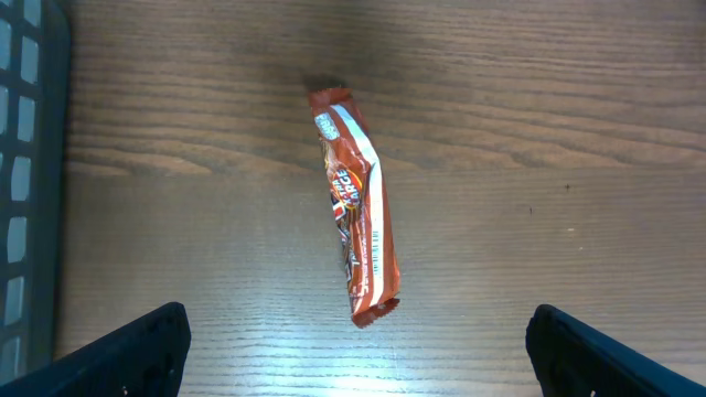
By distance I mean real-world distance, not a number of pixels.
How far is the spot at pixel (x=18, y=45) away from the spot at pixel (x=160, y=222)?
approximately 13.2 cm
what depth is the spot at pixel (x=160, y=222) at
approximately 26.9 cm
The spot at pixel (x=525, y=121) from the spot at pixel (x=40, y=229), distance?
approximately 36.6 cm
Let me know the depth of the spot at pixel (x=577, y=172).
approximately 30.2 cm
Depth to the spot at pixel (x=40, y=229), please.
approximately 23.3 cm
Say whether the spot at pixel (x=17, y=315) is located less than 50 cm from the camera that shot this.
yes
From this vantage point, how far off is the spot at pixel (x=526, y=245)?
approximately 29.5 cm
